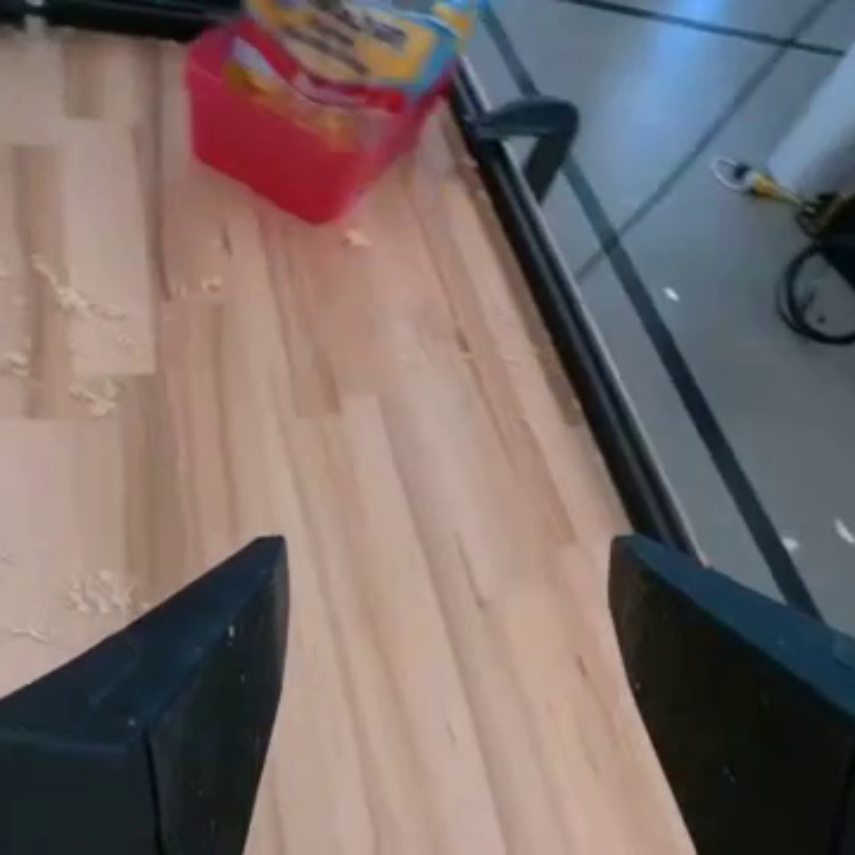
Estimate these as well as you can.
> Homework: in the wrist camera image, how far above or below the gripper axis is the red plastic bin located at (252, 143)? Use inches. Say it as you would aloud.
Two inches up.
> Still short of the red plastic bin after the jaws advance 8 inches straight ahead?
Yes.
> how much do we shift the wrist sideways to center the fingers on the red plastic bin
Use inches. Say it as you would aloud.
Four inches to the left.
